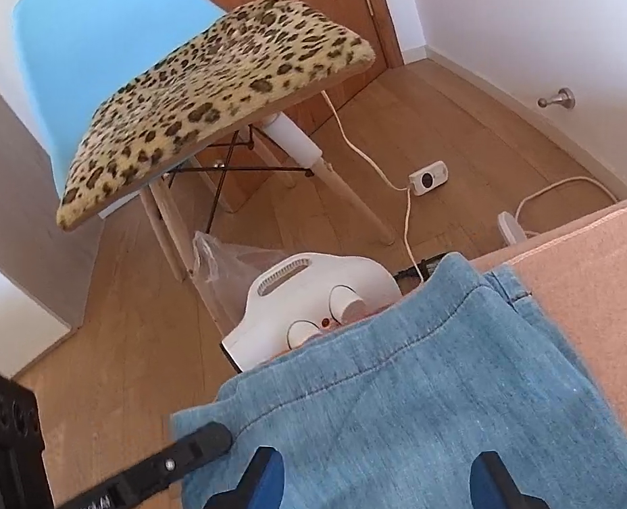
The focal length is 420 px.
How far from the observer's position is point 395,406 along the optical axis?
0.19m

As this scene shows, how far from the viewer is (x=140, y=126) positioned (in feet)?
1.43

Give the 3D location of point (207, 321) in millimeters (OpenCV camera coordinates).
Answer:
(-240, 142, 902)

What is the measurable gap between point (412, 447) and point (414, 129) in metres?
1.00

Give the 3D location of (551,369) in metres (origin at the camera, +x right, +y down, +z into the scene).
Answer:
(0.114, 0.052, 0.170)

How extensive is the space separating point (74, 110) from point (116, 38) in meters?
0.15

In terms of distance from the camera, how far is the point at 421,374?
7.78 inches

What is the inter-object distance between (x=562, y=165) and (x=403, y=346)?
2.576 ft

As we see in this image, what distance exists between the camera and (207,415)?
0.758 feet

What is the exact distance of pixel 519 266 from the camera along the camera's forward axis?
0.24m

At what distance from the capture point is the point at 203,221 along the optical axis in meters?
1.15

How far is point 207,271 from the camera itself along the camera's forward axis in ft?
1.90

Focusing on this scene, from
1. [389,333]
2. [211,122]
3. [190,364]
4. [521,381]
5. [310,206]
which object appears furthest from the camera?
[310,206]

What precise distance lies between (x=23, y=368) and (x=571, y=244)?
151.5cm

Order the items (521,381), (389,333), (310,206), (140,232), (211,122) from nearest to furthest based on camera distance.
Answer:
(521,381) < (389,333) < (211,122) < (310,206) < (140,232)

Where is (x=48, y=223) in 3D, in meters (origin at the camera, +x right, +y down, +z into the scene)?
(-0.877, -0.153, 1.178)

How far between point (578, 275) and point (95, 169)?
456 millimetres

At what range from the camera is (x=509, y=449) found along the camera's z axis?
0.15 metres

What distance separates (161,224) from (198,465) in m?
0.72

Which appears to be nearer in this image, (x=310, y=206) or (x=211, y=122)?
(x=211, y=122)

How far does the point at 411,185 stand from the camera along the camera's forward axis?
834mm

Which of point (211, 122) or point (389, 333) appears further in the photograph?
point (211, 122)
